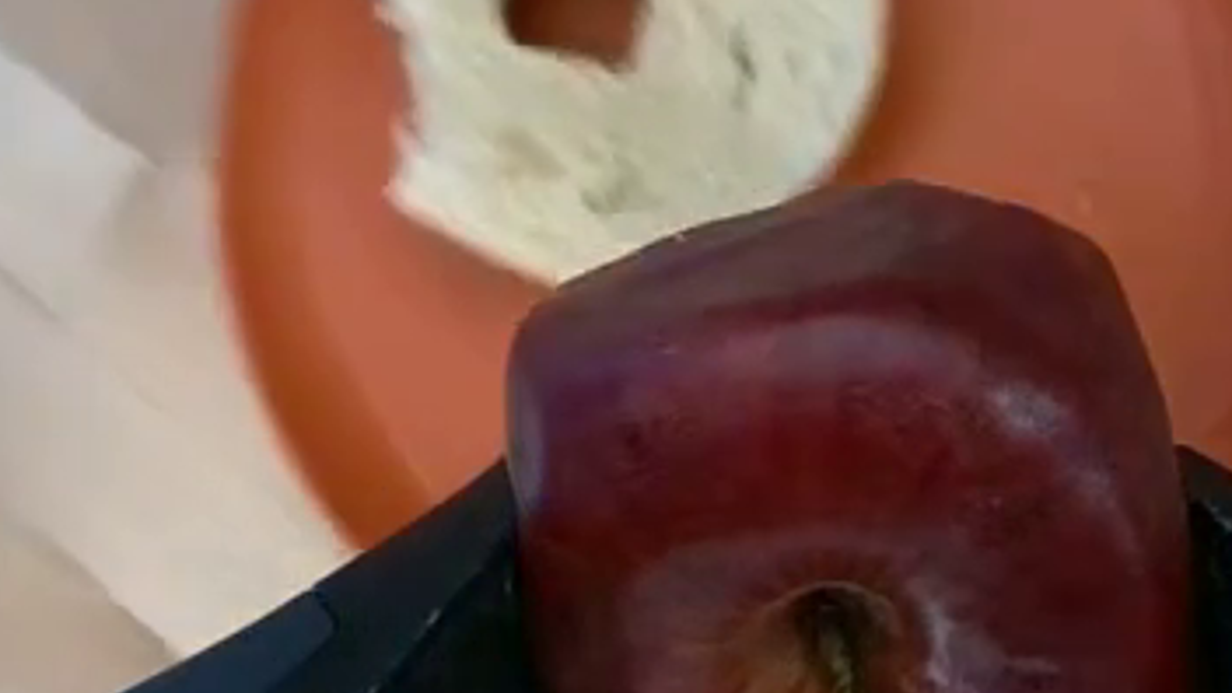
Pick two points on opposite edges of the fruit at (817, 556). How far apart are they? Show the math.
Real size ≈ 5.0 cm
Edge pixels: (526, 607), (1178, 493)
Size in pixels = √((1178 − 526)² + (607 − 493)²) = 662 px
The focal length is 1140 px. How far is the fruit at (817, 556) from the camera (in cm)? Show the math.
Distance from the camera = focal length × real size ÷ size in pixels = 1140 × 5.0 ÷ 662 = 8.6 cm
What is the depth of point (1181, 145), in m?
0.18
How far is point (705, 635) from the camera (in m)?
0.09
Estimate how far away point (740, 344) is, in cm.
8.3
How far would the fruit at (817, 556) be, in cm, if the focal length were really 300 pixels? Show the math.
Distance from the camera = focal length × real size ÷ size in pixels = 300 × 5.0 ÷ 662 = 2.3 cm
